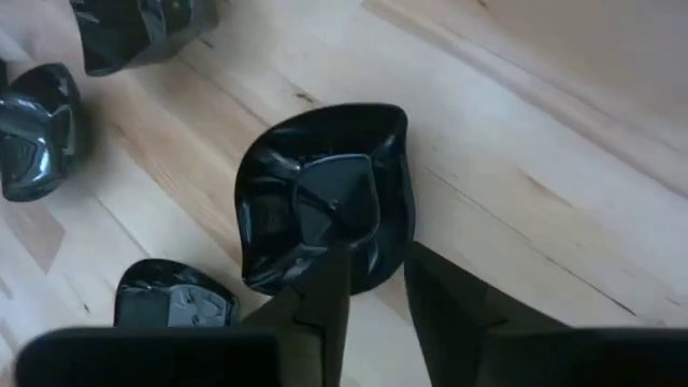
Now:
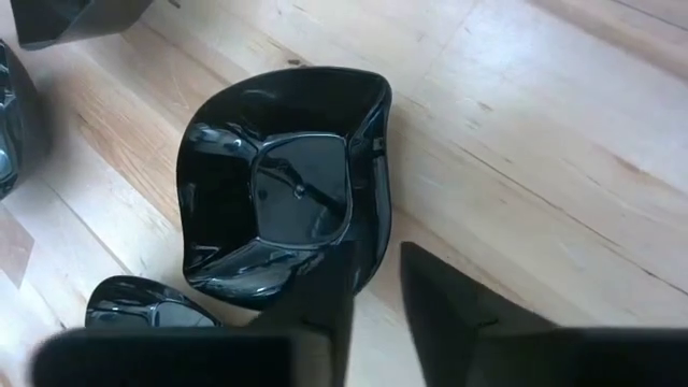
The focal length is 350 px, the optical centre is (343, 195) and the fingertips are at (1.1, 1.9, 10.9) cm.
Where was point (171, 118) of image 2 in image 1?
[199, 135]
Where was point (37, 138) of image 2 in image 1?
[81, 144]
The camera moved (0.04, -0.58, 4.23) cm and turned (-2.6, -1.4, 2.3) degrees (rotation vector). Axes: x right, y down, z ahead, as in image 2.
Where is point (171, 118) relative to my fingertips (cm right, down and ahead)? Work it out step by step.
Match in image 1: (199, 135)
Lens distortion: small
Without the rotation = (199, 135) rotated by (2.6, 1.4, -2.3) degrees = (205, 125)
Shift in x = 205 - 171 = 34 px
Pixels from centre = 205 - 343 = -138 px
Depth = (focal length * move right - pixels from centre * move ahead) / shift = (350 * 0.04 - (-138) * 4.23) / 34 = (14 - (-583.74)) / 34 = 597.74 / 34 = 17.6 cm
Right of the camera = (x - centre x) * depth / focal length = (171 - 343) * 17.6 / 350 = -8.6 cm
Down from the camera = (y - centre y) * depth / focal length = (118 - 195) * 17.6 / 350 = -3.9 cm
From the fingertips = (right, down, depth) - fingertips = (-8.6, -3.9, 17.6) - (1.1, 1.9, 10.9) = (-9.7, -5.8, 6.7) cm
Between the fingers? no
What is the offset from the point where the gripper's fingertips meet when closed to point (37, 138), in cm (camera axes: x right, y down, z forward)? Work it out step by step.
Match in image 1: (81, 144)
Lens distortion: small
Without the rotation = (81, 144) rotated by (2.6, 1.4, -2.3) degrees = (90, 139)
Shift in x = 90 - 37 = 53 px
Pixels from centre = 90 - 343 = -253 px
Depth = (focal length * move right - pixels from centre * move ahead) / shift = (350 * 0.04 - (-253) * 4.23) / 53 = (14 - (-1070.19)) / 53 = 1084.19 / 53 = 20.5 cm
Right of the camera ~ -18.2 cm
Down from the camera ~ -3.4 cm
From the fingertips = (right, down, depth) - fingertips = (-18.2, -3.4, 20.5) - (1.1, 1.9, 10.9) = (-19.3, -5.3, 9.6) cm
Between the fingers? no
